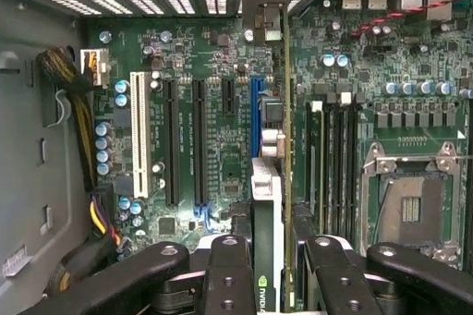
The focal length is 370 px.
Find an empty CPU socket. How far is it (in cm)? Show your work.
Position in the image: (410, 200)
Edge pixels: (363, 194), (458, 194)
Span in the image = 458 - 363 = 95 px
Physical span ≈ 7.5 cm
Depth = focal length * physical span / span in the image = 370 * 7.5 / 95 = 29.2 cm
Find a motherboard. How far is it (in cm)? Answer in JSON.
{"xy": [212, 62], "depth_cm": 25.7}
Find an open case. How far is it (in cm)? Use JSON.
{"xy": [8, 184], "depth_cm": 16.8}
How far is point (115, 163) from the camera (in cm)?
25.6
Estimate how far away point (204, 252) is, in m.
0.108
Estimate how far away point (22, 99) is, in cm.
18.0
